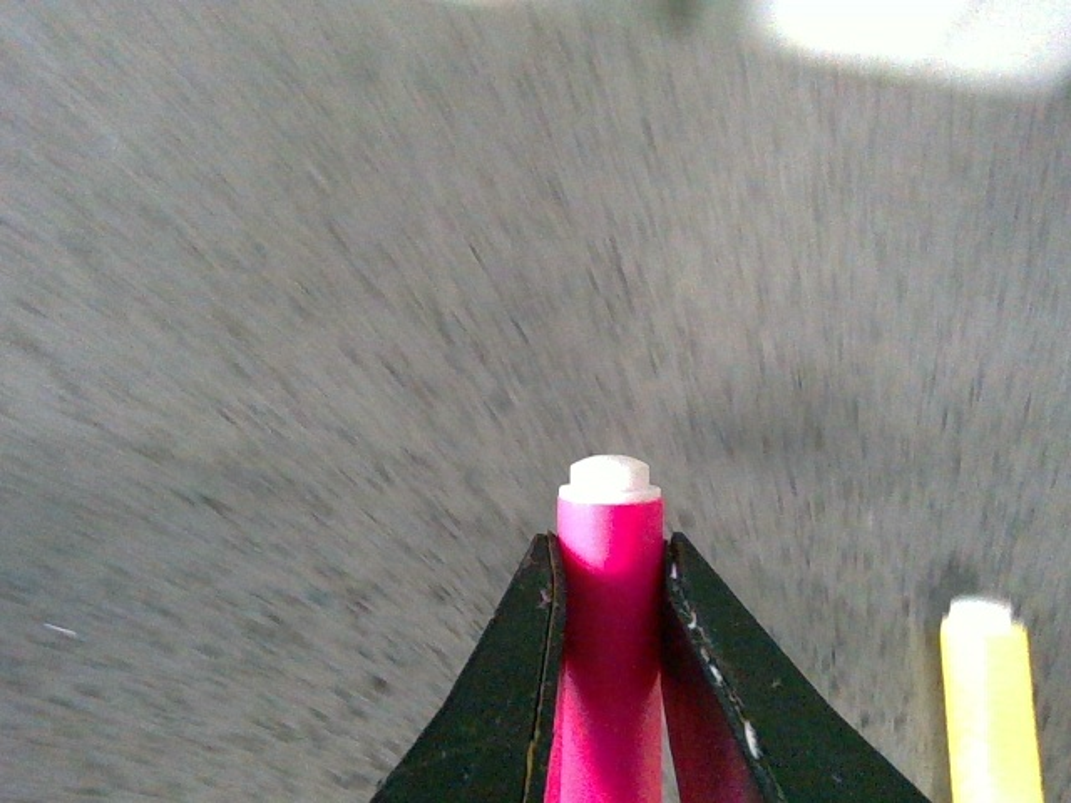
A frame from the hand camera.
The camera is 179 millimetres above the table.
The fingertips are 77 millimetres off the table.
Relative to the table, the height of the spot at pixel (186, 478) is 0 millimetres.
